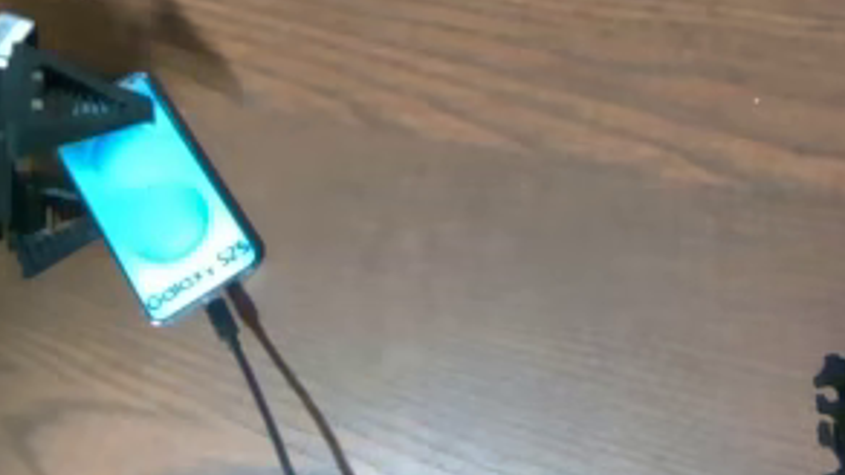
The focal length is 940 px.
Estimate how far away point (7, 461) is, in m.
0.560
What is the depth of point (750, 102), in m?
0.456
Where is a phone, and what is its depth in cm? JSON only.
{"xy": [183, 241], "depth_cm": 48.2}
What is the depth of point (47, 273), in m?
0.580
